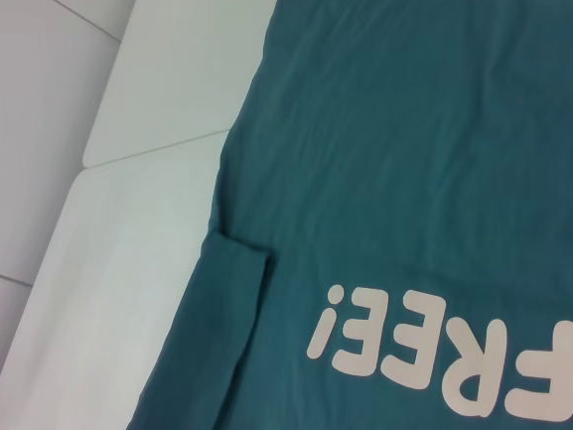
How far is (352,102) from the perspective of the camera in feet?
1.526

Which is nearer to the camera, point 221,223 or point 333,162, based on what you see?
point 333,162

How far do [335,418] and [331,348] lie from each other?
4.3 centimetres

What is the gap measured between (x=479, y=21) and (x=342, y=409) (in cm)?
26.6

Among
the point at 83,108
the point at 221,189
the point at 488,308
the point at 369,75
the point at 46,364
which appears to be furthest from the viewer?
the point at 83,108

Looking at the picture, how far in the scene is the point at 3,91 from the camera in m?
0.822

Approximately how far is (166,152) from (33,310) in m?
0.281

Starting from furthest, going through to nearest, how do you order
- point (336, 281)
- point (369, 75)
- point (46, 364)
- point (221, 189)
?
1. point (46, 364)
2. point (221, 189)
3. point (369, 75)
4. point (336, 281)

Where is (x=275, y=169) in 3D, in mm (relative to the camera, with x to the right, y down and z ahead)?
(-9, -38, 503)

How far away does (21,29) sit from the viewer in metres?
0.840

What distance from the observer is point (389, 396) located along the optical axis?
34.3 cm

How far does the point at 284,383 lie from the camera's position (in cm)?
40.4

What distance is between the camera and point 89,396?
1.910 ft

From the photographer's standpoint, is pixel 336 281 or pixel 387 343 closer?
pixel 387 343

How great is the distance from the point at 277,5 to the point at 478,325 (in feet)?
1.334

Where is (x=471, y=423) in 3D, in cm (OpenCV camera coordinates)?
(9.2, 10.4, 30.3)

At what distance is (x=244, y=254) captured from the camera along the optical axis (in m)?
0.480

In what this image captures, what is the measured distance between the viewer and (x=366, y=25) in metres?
0.488

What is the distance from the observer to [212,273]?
498 millimetres

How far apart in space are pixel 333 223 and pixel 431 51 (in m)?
0.140

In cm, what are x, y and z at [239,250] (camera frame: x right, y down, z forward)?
(-3.8, 2.9, 48.5)

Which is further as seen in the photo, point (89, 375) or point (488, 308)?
point (89, 375)

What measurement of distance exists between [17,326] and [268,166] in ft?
1.674
